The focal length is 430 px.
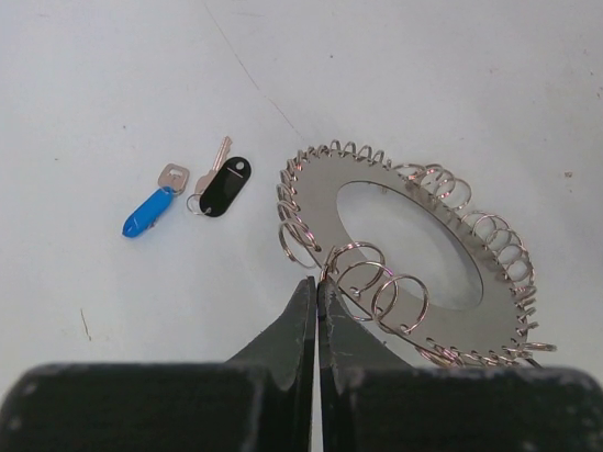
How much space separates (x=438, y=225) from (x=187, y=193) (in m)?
0.180

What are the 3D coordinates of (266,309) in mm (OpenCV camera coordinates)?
(-22, 54, 277)

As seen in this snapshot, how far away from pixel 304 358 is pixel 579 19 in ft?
1.032

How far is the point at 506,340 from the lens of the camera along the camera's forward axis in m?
0.215

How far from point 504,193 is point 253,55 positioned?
218 millimetres

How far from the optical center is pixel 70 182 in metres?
0.355

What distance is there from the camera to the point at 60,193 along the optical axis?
1.159ft

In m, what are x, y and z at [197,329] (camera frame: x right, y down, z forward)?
(-0.069, 0.069, 0.285)

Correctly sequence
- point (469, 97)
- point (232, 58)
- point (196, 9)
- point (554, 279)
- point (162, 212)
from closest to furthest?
point (554, 279)
point (469, 97)
point (162, 212)
point (232, 58)
point (196, 9)

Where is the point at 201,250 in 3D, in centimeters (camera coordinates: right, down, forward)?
(-6.9, 1.7, 30.3)

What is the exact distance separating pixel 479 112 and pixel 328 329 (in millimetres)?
233

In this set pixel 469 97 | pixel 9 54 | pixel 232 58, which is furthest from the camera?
pixel 9 54

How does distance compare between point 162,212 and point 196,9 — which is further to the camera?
point 196,9

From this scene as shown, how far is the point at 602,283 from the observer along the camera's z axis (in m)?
0.228

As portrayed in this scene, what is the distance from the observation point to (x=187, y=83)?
0.354m

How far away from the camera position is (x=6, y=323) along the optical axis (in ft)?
1.078

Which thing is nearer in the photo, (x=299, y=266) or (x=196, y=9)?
(x=299, y=266)

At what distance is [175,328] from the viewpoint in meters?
0.290

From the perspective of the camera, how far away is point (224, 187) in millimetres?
309

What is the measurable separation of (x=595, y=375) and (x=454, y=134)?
16.3cm

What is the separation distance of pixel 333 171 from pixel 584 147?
154 mm

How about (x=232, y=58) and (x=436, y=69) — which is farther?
(x=232, y=58)

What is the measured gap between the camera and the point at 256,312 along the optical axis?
0.278 m
